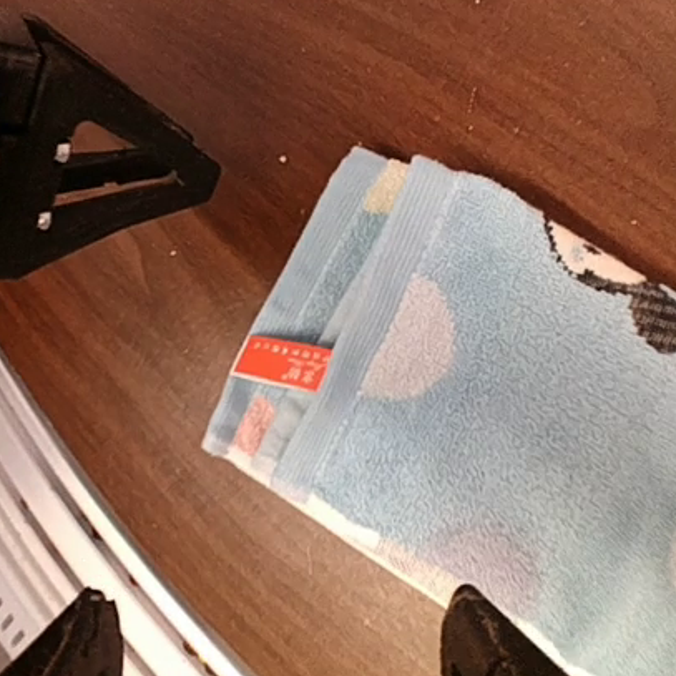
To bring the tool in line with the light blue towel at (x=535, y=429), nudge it right.
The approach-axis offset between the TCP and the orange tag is 11 centimeters.
